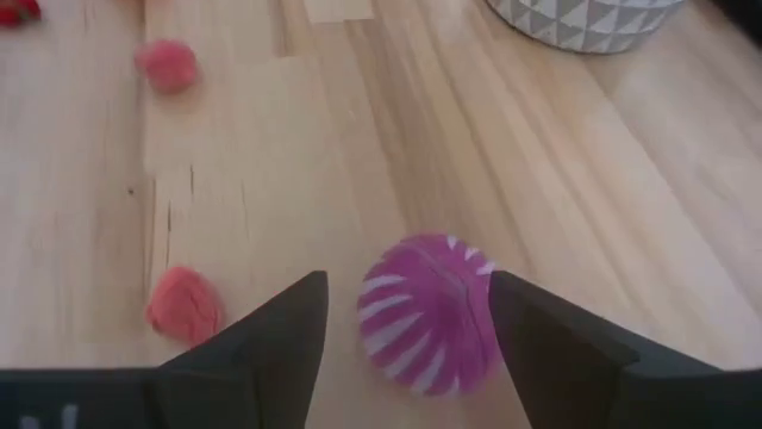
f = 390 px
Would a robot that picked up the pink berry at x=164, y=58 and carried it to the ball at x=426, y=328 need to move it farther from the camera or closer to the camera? Closer
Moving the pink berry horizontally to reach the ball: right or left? Right
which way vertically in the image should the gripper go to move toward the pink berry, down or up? Up
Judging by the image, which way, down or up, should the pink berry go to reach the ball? Down
